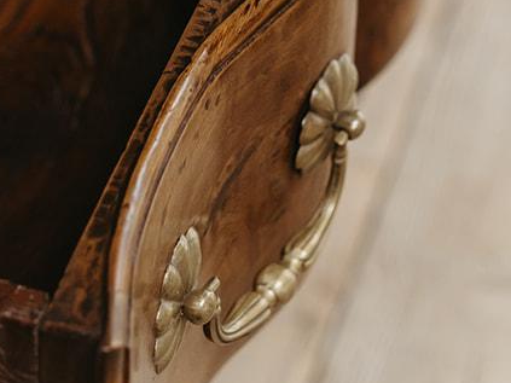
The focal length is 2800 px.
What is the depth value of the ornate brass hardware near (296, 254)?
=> Around 95.5 centimeters.
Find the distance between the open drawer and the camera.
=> 109.7 centimeters or so.
